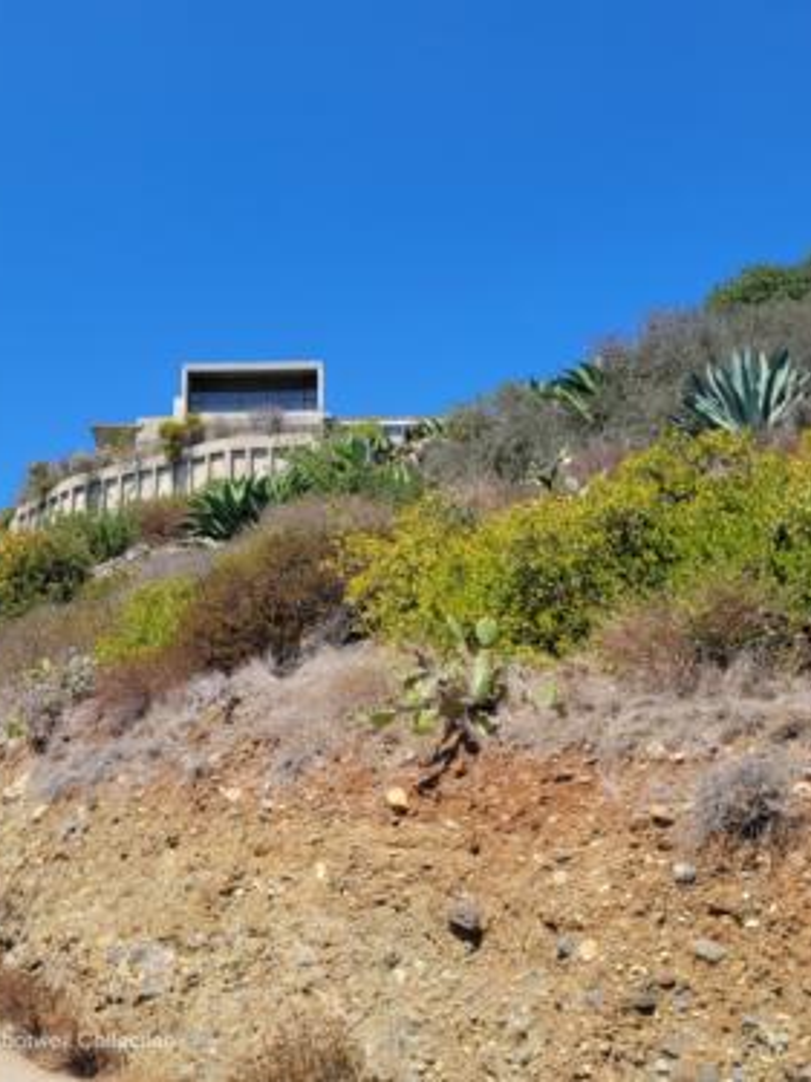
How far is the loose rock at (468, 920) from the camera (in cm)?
566.4
